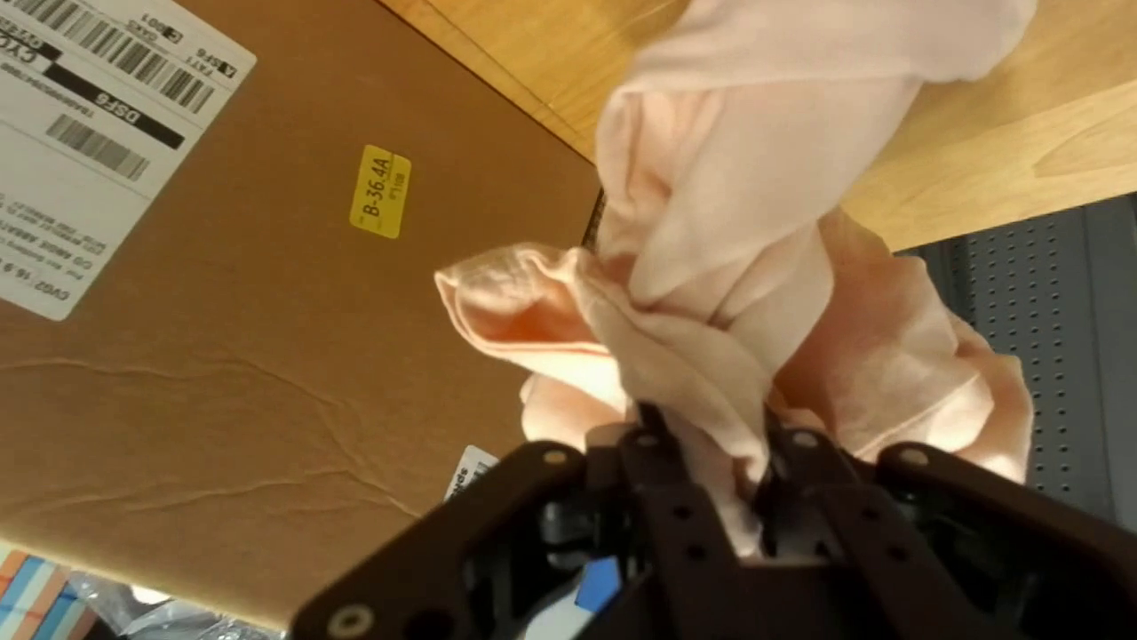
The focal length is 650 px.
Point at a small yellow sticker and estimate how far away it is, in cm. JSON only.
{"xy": [380, 192], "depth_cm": 34.2}
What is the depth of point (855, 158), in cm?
14.9
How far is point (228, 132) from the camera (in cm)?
30.1
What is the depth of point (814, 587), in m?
0.091
